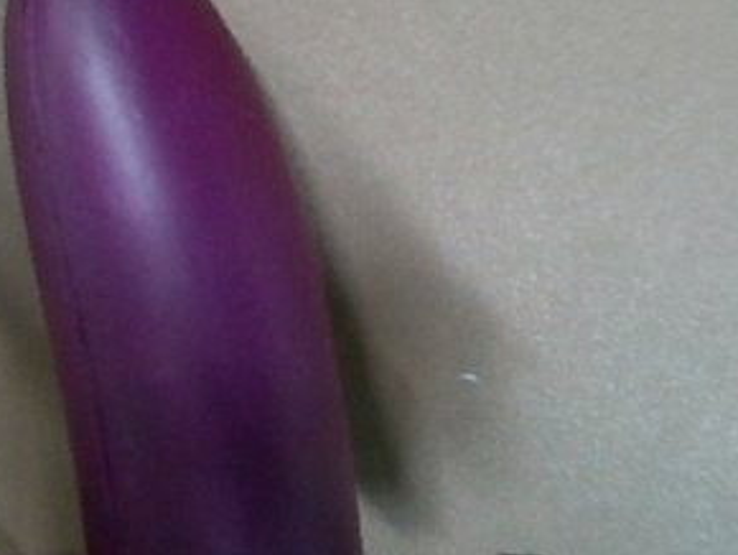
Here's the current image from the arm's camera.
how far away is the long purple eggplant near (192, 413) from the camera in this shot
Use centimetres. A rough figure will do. 12 centimeters
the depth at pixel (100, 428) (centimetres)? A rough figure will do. 12 centimeters
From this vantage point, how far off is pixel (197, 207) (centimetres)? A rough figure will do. 12 centimeters
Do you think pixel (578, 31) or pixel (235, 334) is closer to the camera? Pixel (235, 334)
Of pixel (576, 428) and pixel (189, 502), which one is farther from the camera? Pixel (576, 428)
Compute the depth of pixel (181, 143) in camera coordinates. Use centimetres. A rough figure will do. 12 centimeters
